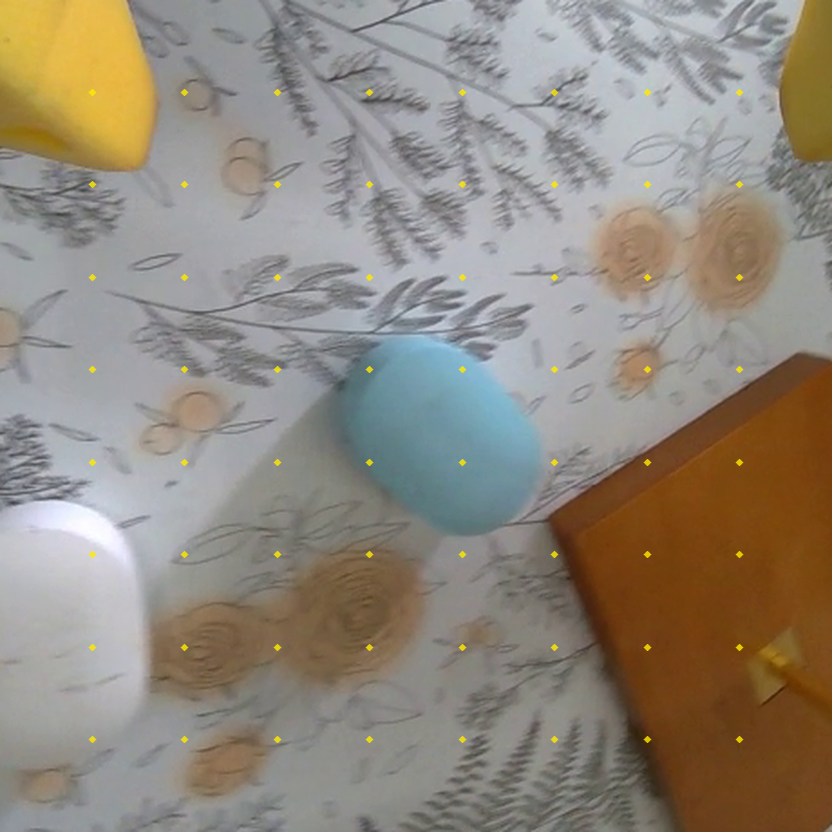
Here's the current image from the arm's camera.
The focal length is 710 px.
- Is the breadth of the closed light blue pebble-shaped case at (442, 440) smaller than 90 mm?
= yes
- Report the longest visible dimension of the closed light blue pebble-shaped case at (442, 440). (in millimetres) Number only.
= 62
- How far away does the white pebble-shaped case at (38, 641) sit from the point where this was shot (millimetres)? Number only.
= 152
